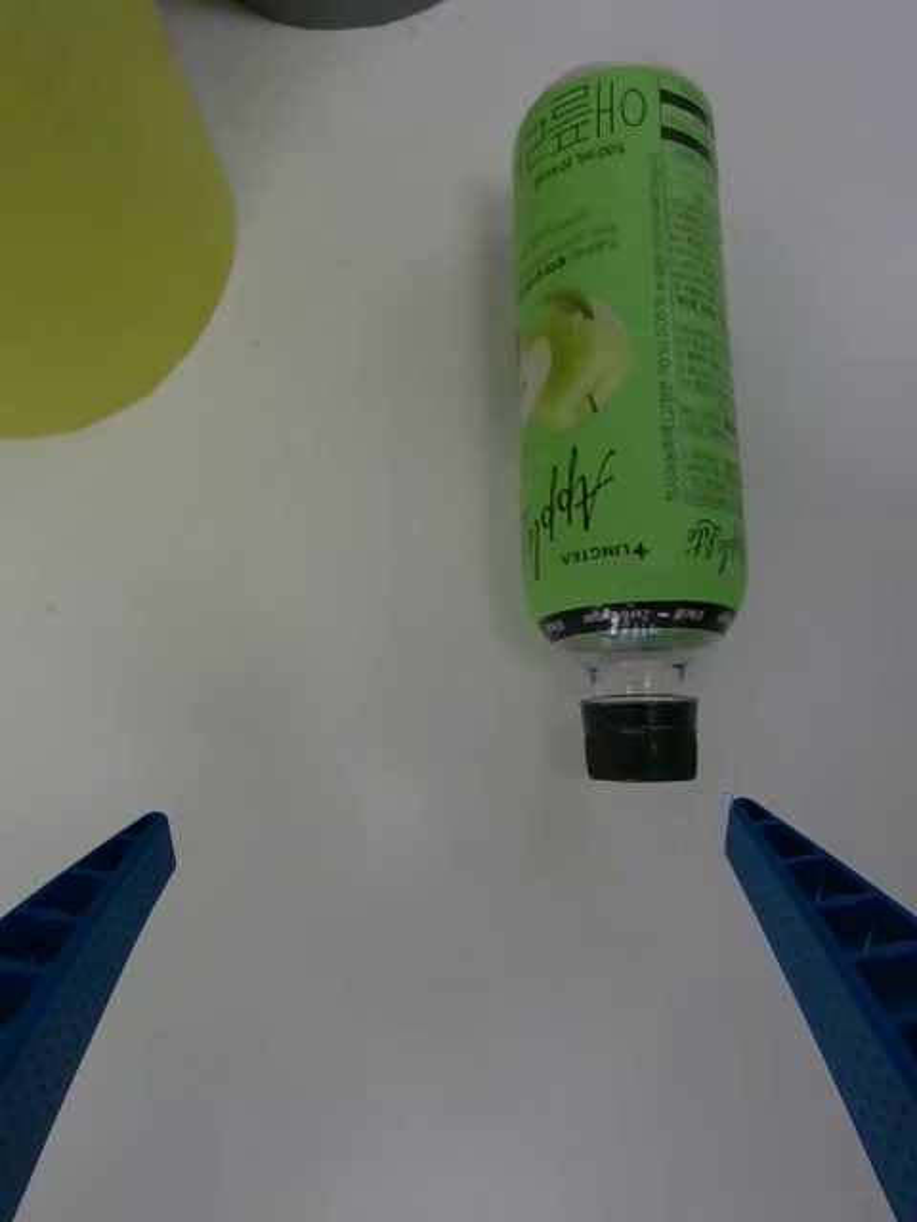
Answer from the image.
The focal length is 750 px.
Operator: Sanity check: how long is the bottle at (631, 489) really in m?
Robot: I'd put the bottle at (631, 489) at 0.199 meters.
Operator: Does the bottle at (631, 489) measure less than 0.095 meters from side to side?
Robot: Yes
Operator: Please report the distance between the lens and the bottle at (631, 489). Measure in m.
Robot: 0.189 meters from the camera.
